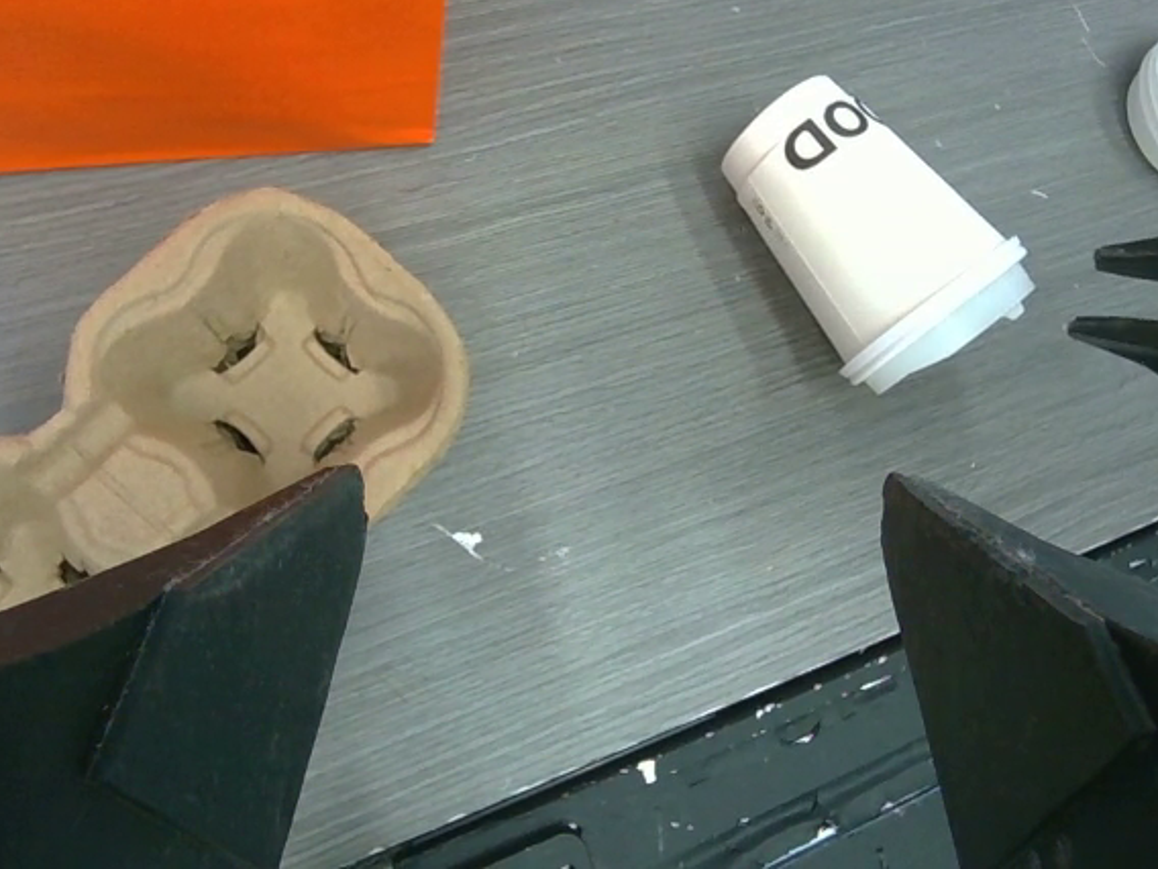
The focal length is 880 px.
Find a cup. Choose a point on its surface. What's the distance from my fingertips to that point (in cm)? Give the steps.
Where the fingertips would meet: pixel (621, 490), depth ~ 14.9 cm
Cup: pixel (904, 268), depth ~ 33.7 cm
Ahead = object depth - fingertip depth = 33.7 - 14.9 = 18.8 cm
Right of the fingertips ~ 10.5 cm
Down from the fingertips ~ -6.3 cm
Distance = sqrt(ahead**2 + right**2 + down**2) = sqrt(18.8**2 + 10.5**2 + (-6.3)**2) = 22.4 cm
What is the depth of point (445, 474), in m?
0.36
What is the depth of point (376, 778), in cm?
33.1
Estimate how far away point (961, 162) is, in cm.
44.7
